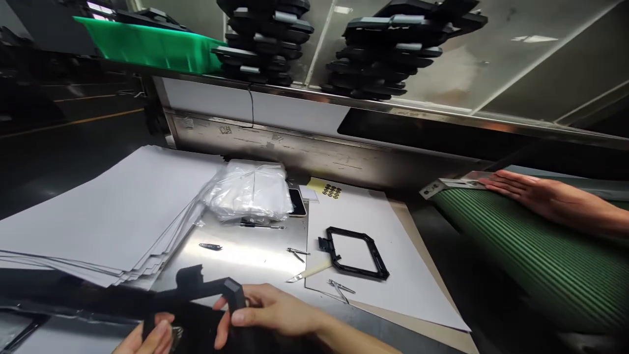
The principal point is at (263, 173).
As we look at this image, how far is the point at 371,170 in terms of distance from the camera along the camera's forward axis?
61.5 cm

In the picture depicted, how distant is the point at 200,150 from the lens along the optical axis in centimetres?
70.9

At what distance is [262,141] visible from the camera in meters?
0.602

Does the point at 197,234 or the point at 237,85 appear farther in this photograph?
the point at 197,234

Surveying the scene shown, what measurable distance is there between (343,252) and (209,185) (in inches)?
18.69

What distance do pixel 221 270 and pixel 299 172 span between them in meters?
0.514

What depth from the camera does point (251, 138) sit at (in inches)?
23.80

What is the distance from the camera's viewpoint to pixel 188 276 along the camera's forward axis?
8.12 inches

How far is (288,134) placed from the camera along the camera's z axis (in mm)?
559

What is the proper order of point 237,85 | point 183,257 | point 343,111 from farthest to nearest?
point 343,111, point 183,257, point 237,85

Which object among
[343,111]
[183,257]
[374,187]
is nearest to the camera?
[183,257]

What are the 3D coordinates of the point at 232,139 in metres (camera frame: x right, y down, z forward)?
(-0.125, -0.182, 0.630)

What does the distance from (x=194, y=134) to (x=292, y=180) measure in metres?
0.478

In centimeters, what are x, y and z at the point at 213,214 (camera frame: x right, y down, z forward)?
(-14.5, 16.2, 45.8)

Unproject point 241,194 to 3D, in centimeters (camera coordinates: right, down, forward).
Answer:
(-6.3, 8.3, 45.8)

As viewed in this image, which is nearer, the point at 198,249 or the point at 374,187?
the point at 198,249

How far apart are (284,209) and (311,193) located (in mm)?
204

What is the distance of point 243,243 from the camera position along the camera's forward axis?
1.347 ft

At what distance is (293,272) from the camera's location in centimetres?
36.4

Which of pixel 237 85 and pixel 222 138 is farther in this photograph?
pixel 222 138

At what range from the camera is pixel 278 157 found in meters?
0.650

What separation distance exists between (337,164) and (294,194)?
23.4 cm

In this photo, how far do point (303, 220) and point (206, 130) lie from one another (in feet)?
1.858
